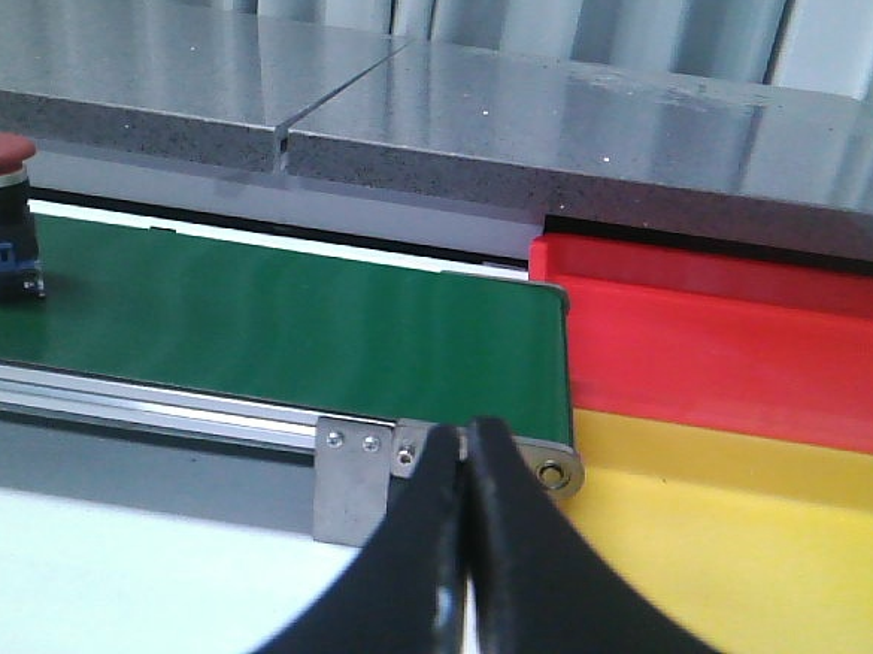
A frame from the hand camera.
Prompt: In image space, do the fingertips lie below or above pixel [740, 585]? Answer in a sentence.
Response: In the picture, the fingertips are above pixel [740, 585].

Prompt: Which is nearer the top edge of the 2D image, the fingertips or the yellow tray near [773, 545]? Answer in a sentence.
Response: The fingertips are closer to the top edge than the yellow tray near [773, 545].

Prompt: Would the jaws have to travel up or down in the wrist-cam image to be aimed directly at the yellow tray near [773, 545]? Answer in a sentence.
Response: Seen from the hand camera, aiming at the yellow tray calls for a shift down.

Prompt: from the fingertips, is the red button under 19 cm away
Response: No

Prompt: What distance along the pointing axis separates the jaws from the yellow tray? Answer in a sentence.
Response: Counting only the direction the gripper points, the yellow tray is ahead of the jaw tips by 19.7 cm.

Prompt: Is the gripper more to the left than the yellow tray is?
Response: Yes

